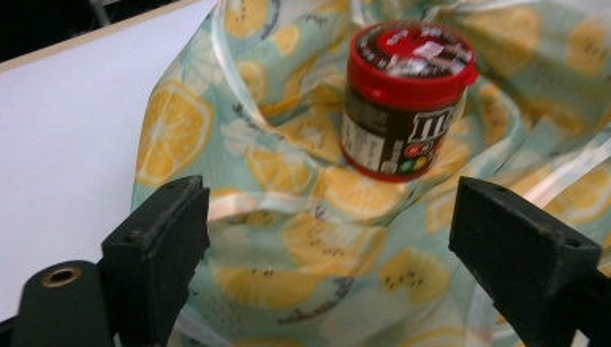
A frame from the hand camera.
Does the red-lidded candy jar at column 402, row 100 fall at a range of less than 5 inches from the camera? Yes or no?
no
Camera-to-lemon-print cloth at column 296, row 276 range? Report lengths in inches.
The lemon-print cloth at column 296, row 276 appears at a camera distance of 4.4 inches.
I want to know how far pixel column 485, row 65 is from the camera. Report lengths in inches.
The z-distance from the camera to pixel column 485, row 65 is 9.3 inches.
